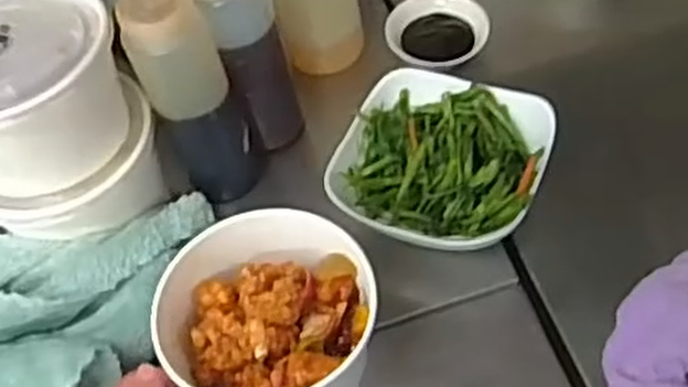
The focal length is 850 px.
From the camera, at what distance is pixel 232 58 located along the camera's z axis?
0.628 meters

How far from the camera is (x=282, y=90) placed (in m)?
0.685

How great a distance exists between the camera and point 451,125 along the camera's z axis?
63.2 centimetres

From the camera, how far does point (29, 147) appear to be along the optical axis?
54.0cm

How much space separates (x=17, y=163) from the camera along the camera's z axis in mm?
543

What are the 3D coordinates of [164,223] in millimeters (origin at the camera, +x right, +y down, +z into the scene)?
(-120, 21, 588)

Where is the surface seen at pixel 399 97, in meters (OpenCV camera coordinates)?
(0.045, -0.075, 0.673)

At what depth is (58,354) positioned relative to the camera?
53.9 cm

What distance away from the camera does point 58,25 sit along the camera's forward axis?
1.827 ft

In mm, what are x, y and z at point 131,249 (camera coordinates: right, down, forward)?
(-140, 38, 579)

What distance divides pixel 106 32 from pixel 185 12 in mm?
51

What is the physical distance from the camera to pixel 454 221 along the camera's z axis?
612 millimetres

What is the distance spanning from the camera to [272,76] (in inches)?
26.38

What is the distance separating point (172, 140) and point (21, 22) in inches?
4.96
